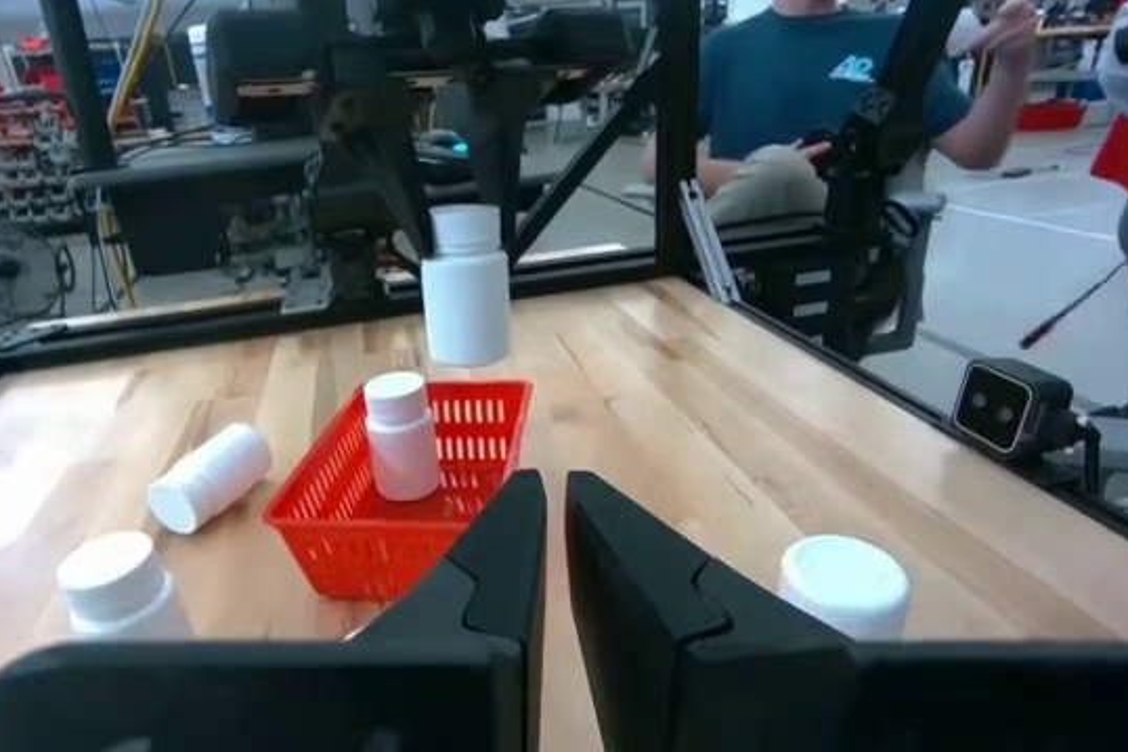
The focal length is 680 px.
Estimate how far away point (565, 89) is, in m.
0.318
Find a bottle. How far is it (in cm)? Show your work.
Location: (399, 424)
Endpoints: (393, 373), (409, 499)
Apparent size = sqrt((409 - 393)^2 + (499 - 373)^2) = 127 px
True size ≈ 7.7 cm
Depth = focal length * true size / apparent size = 680 * 7.7 / 127 = 41.2 cm
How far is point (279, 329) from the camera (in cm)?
70.8
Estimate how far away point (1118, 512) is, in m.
0.362
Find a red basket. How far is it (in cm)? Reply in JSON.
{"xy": [367, 541], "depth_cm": 32.5}
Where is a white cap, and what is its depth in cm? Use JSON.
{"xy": [843, 581], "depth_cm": 23.3}
